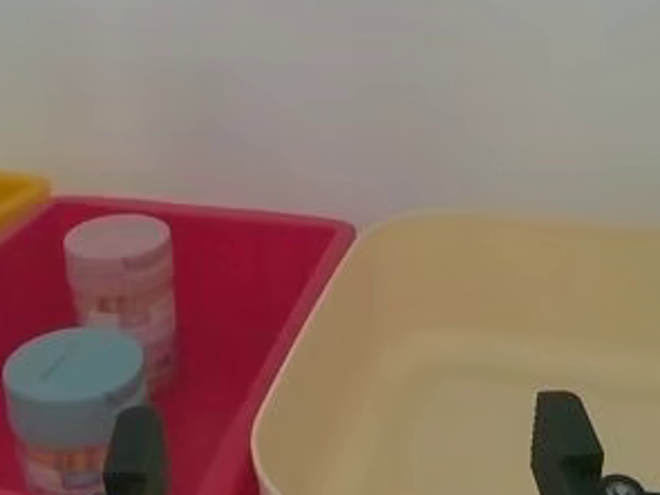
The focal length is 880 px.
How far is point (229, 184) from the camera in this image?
55.3cm

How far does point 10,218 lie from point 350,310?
0.656 ft

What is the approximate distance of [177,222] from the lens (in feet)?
1.535

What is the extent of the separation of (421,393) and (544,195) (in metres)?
0.139

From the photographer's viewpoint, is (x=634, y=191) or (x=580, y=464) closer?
(x=580, y=464)

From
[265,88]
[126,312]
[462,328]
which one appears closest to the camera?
[126,312]

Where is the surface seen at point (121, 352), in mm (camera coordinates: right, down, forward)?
(-75, 38, 316)

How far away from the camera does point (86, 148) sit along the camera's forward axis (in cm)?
57.5

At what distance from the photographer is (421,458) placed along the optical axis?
0.400 metres

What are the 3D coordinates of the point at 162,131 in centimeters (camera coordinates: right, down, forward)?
(-10.6, -7.3, 55.3)

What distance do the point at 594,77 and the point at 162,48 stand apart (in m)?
0.251

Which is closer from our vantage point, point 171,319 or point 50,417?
point 50,417

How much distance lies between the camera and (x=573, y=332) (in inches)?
18.20

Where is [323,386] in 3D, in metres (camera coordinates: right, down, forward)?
(-0.003, 0.058, 0.372)

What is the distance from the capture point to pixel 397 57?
491 millimetres

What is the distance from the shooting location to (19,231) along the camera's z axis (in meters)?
0.448

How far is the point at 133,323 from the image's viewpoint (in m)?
0.401

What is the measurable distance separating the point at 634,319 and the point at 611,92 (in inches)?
4.66

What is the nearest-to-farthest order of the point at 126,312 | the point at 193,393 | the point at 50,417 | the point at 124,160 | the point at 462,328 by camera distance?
1. the point at 50,417
2. the point at 126,312
3. the point at 193,393
4. the point at 462,328
5. the point at 124,160

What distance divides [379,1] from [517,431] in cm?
23.8

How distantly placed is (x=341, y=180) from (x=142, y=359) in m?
0.242

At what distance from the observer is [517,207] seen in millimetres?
505

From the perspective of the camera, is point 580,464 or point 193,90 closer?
point 580,464
